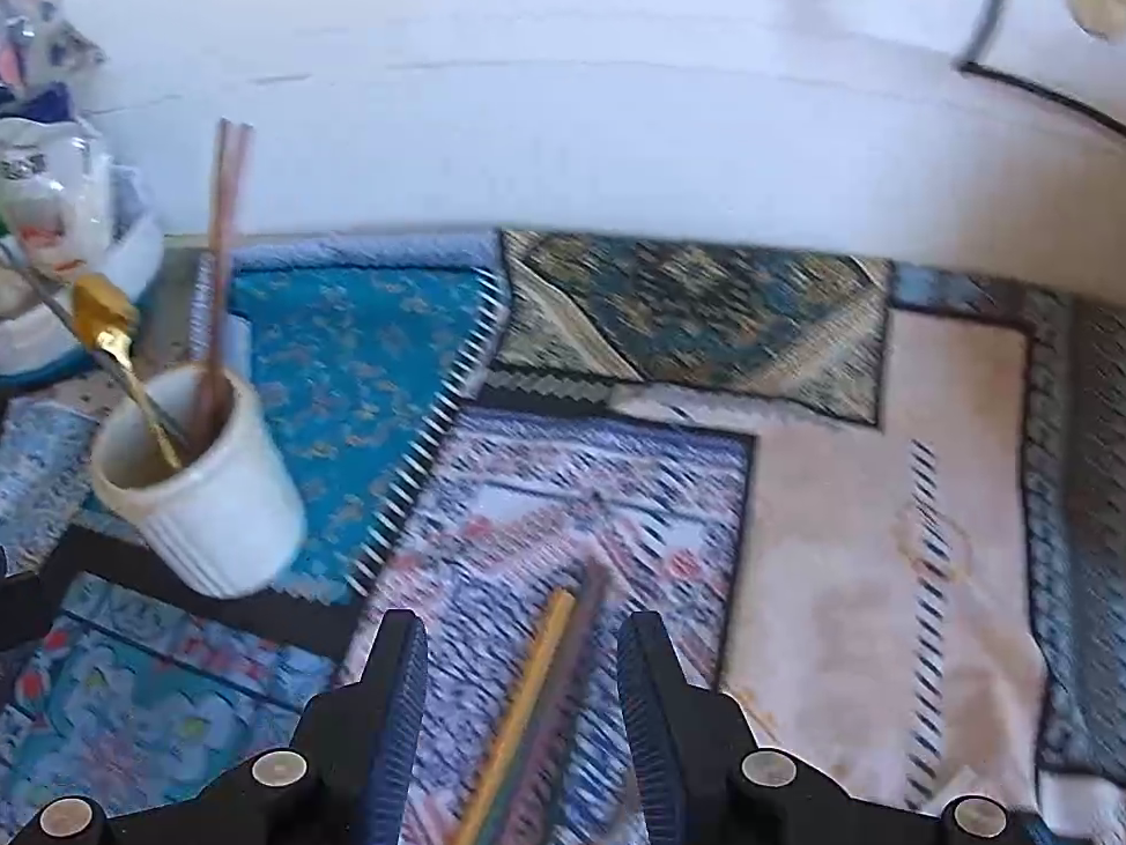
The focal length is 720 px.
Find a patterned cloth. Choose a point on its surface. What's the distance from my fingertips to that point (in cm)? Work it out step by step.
Where the fingertips would meet: at (520, 655), depth ≈ 12.9 cm
Patterned cloth: at (775, 323), depth ≈ 40.2 cm
Forward = object depth - fingertip depth = 40.2 - 12.9 = 27.3 cm
Right of the fingertips ≈ 15.5 cm
Down from the fingertips ≈ -11.7 cm
Distance = √(forward² + right² + down²) = √(27.3² + 15.5² + (-11.7)²) = 33.5 cm
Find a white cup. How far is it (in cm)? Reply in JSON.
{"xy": [222, 521], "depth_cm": 31.0}
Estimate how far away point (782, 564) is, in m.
0.32
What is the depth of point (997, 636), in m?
0.28
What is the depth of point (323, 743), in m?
0.08
